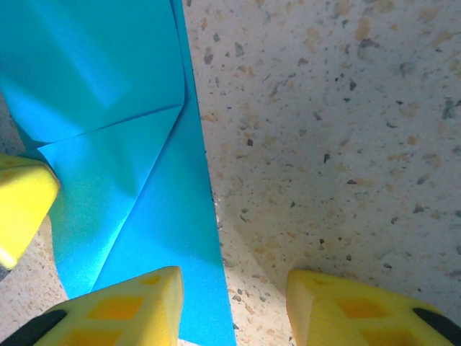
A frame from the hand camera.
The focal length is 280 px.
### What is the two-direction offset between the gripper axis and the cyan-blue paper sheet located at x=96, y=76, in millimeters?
left 51 millimeters, up 60 millimeters

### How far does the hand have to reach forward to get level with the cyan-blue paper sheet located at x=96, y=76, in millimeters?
39 millimeters

